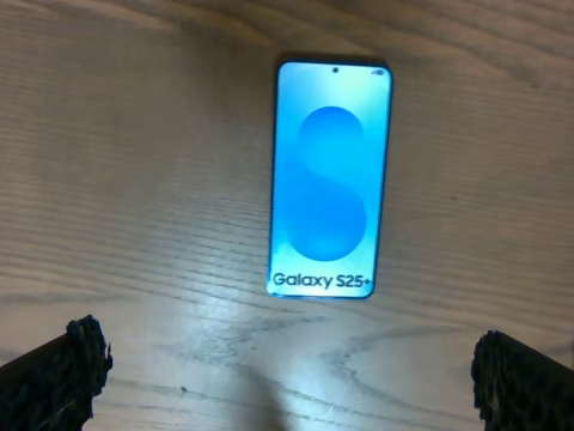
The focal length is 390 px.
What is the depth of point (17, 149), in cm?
25.1
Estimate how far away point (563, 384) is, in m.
0.069
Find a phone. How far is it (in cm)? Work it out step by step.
Pixel: (333, 91)
Edge pixels: (324, 296), (335, 60)
Size in the image = sqrt((335 - 324)**2 + (296 - 60)**2) = 236 px
Real size ~ 15.5 cm
Depth = focal length * real size / size in the image = 390 * 15.5 / 236 = 25.6 cm
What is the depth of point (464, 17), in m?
0.250
